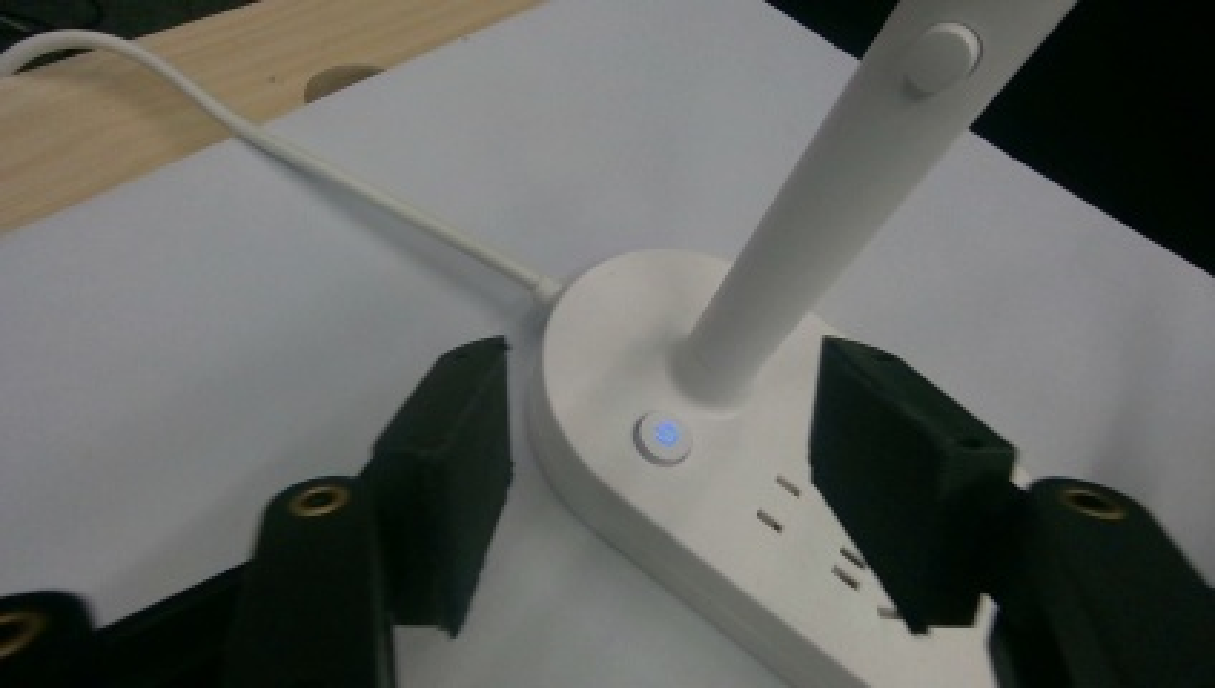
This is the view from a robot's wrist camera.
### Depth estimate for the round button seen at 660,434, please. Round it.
About 0.17m

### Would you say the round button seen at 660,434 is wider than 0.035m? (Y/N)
N

